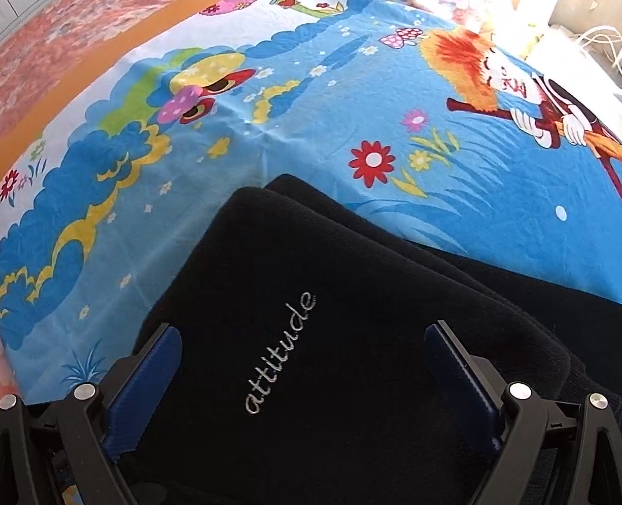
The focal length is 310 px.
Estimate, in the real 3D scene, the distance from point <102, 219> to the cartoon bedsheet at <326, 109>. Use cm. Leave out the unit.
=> 21.0
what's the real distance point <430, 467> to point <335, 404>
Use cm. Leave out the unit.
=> 5.7
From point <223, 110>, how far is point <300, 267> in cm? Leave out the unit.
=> 18.6
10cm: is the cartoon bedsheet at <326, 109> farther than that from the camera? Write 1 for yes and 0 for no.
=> 1
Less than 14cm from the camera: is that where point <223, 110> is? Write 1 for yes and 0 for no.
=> 0
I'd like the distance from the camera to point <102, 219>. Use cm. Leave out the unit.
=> 22.3
